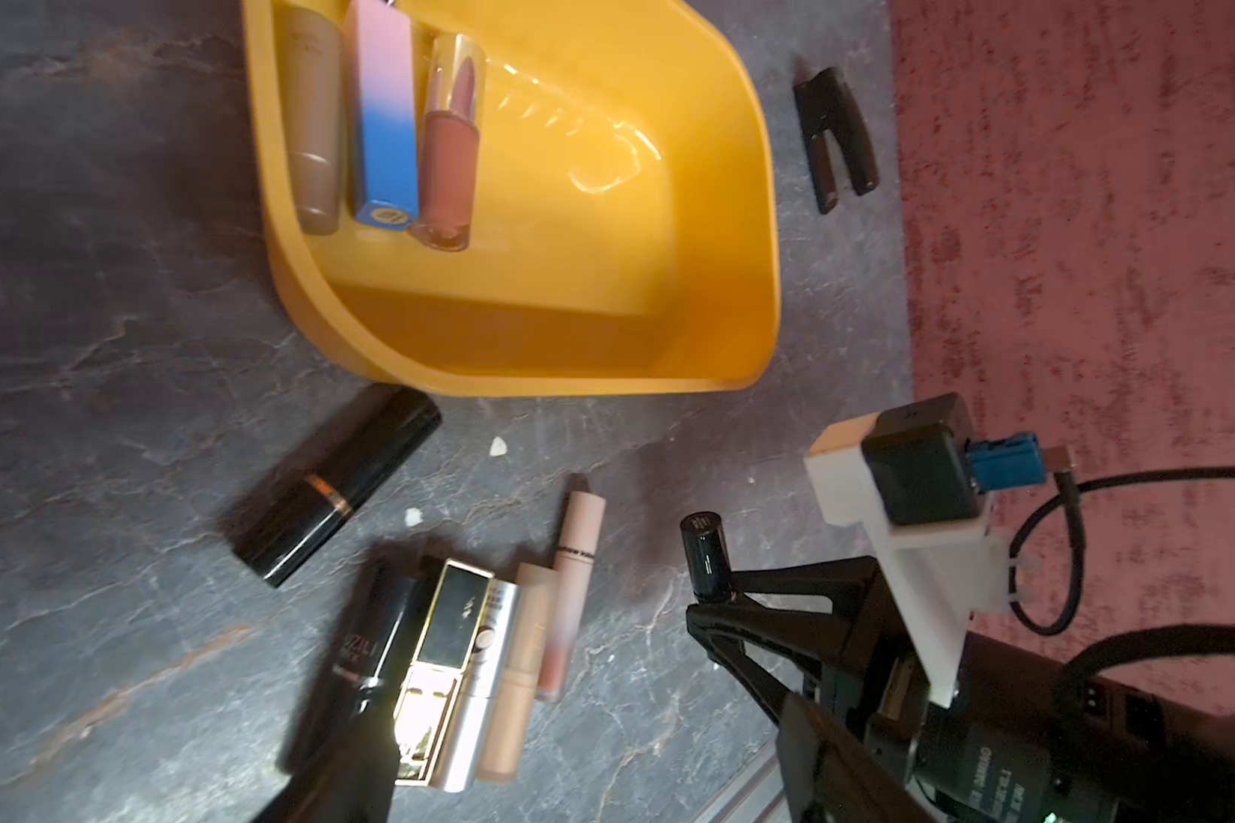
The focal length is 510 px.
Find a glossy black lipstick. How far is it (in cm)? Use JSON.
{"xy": [704, 559], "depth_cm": 24.0}
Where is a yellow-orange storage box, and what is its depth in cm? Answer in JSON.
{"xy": [730, 233], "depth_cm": 29.2}
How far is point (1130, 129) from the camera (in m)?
0.520
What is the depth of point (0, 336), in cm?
13.5
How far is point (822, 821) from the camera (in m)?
0.082
